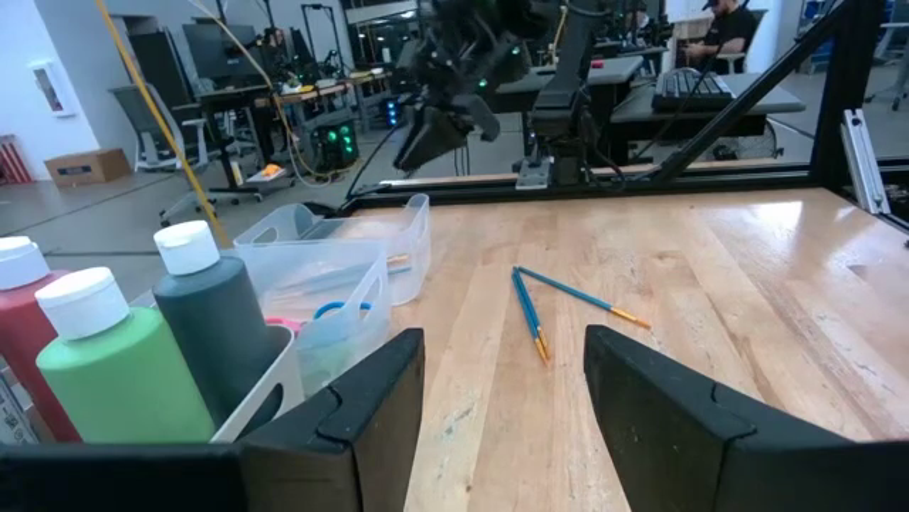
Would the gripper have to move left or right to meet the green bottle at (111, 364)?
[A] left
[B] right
A
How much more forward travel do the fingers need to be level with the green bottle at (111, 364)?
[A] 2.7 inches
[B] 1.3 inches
A
